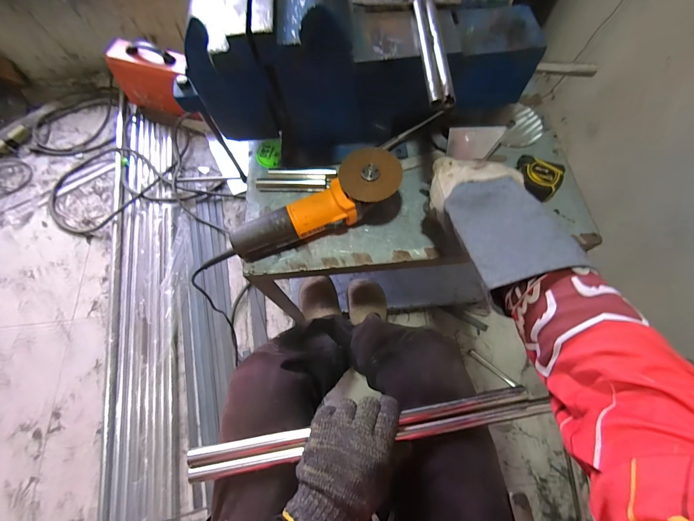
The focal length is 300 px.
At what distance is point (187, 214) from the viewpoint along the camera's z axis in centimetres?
114.2

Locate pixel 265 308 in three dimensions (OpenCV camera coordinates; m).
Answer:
(-0.277, 0.165, 1.016)

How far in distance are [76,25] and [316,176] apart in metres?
1.452

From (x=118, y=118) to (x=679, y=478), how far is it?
179.8cm

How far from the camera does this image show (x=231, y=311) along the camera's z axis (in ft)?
3.362

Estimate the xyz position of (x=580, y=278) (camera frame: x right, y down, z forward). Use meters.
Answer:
(0.211, 0.017, 0.270)

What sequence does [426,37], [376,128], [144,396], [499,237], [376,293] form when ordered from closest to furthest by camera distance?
[499,237] → [426,37] → [376,128] → [376,293] → [144,396]

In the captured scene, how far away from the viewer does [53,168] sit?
125.4cm

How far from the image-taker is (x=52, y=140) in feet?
4.159

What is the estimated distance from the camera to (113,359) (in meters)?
0.951

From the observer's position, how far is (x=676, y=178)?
723 millimetres

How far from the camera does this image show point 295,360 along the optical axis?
0.465m

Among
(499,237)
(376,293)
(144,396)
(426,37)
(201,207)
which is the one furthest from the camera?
(201,207)

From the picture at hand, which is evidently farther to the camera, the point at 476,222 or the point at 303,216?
the point at 303,216

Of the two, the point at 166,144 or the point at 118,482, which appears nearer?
the point at 118,482

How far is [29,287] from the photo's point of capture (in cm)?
107.0

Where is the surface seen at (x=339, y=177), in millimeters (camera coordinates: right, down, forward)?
(-11, -130, 464)

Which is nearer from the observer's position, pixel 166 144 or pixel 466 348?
pixel 466 348

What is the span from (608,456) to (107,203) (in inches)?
60.90

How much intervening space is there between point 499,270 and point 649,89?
93.3 centimetres

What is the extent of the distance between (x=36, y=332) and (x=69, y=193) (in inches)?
21.65

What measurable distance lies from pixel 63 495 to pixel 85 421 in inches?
7.19

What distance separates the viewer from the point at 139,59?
1.140m
